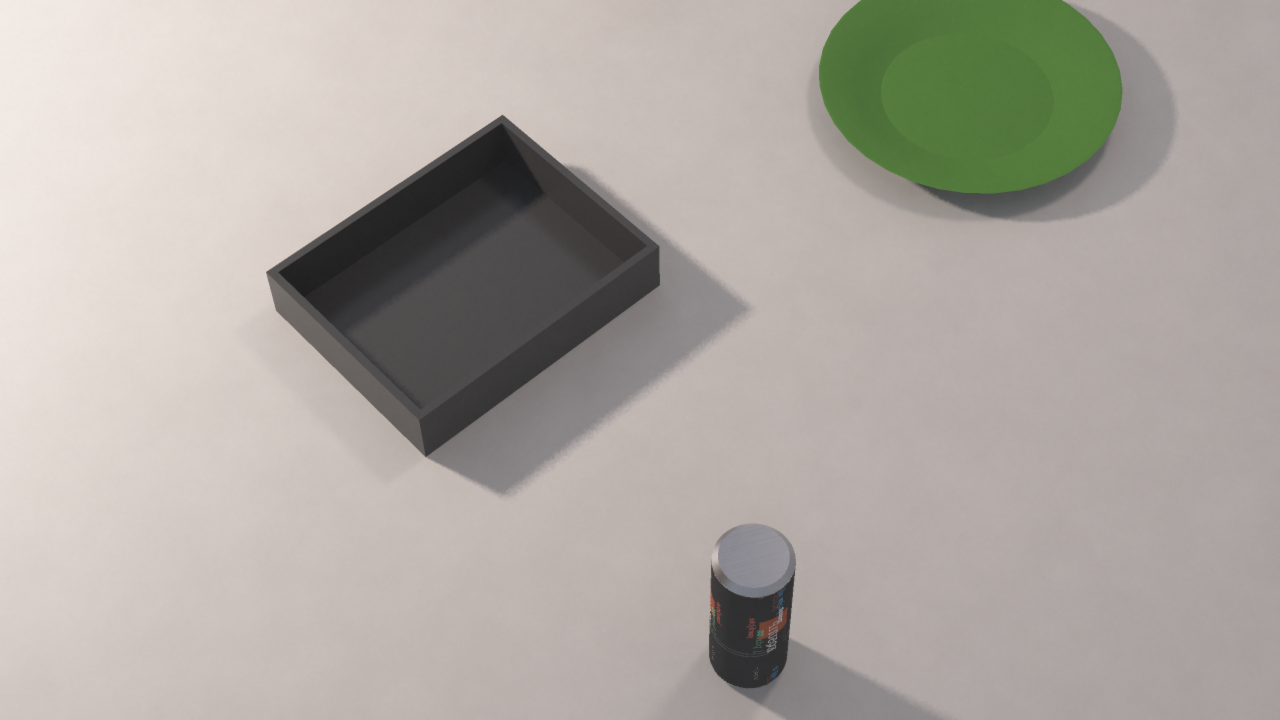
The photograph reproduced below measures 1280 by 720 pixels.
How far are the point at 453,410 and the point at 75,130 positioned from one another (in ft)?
1.469

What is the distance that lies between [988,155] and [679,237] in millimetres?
261

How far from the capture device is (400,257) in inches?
62.87

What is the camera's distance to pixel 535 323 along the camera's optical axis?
1558 millimetres

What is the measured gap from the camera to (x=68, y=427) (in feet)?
4.960

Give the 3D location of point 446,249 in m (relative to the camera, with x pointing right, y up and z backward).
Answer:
(-0.151, 0.086, -1.601)

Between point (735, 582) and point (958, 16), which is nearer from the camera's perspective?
point (735, 582)

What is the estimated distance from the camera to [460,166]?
5.295 feet

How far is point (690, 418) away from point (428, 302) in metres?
0.226

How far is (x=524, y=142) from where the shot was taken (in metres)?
1.605

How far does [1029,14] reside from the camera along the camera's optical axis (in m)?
1.724

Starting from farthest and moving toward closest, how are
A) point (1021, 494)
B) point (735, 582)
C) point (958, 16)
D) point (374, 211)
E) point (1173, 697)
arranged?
point (958, 16) > point (374, 211) > point (1021, 494) > point (1173, 697) > point (735, 582)

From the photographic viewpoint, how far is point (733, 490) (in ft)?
4.828

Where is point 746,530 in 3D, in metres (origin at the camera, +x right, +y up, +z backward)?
(0.067, -0.108, -1.296)

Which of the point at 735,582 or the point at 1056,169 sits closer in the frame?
the point at 735,582

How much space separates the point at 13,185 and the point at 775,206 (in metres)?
0.612

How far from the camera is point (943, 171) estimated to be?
5.342 feet
